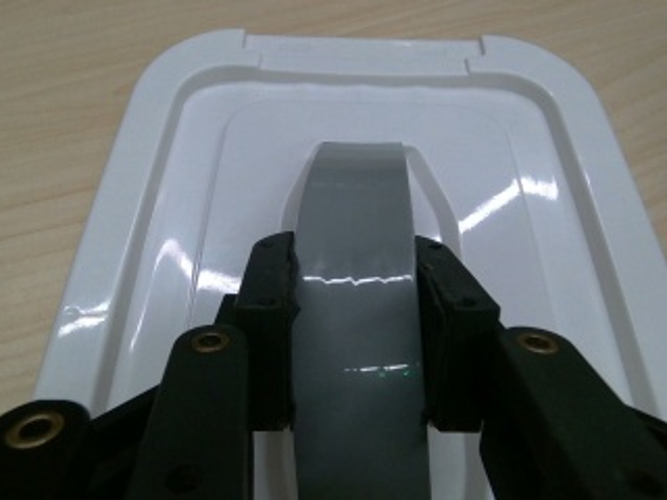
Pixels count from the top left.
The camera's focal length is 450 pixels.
1. Which one's further back, the white lid at [171, 209] or the spot at [415, 469]? Reply in plain English.
The white lid at [171, 209] is further.
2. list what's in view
gripper jaws, grey handle, white plastic lid, wooden surface
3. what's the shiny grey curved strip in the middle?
It looks like a handle, held between the gripper's jaws.
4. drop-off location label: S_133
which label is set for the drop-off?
S_133
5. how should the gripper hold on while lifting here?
Keep a firm, even squeeze from both sides
6. Tell me which of the spot at [480, 419] and the spot at [319, 86] is more distant from the lens. Reply in plain English.
The spot at [319, 86] lies farther out.
7. Find the depth of the spot at [513, 159]. Give it in inches. Reply in plain English.
7.0 inches, roughly.
